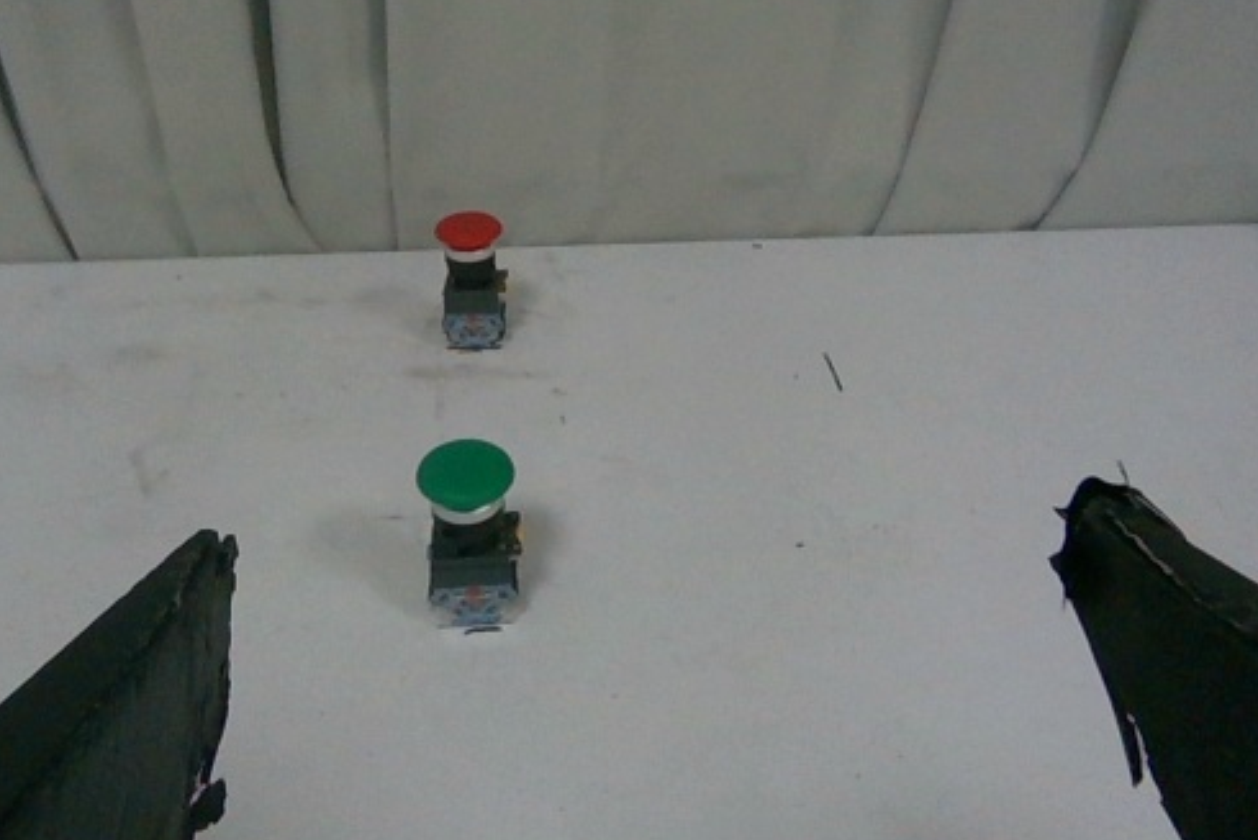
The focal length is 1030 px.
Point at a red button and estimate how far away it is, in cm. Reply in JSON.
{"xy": [465, 229], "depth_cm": 57.4}
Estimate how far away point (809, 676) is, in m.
0.400
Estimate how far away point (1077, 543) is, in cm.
10.5
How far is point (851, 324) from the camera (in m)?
0.615
